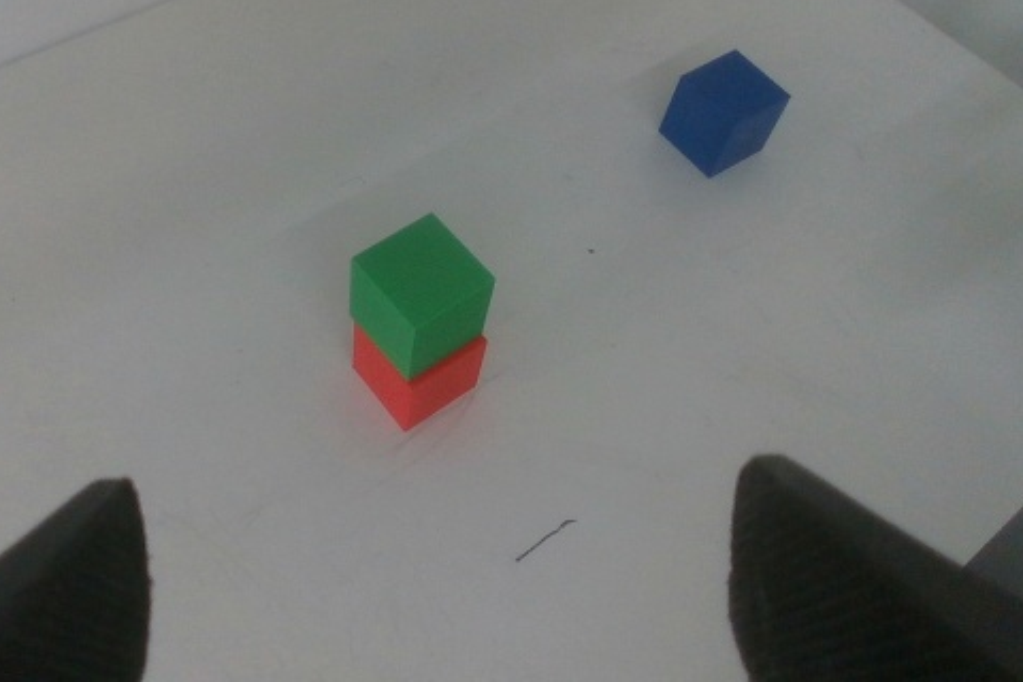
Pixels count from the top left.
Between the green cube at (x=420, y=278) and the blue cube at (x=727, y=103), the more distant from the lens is the blue cube.
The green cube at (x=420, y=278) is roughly 0.067 meters across.
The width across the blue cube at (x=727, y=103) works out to 0.072 meters.
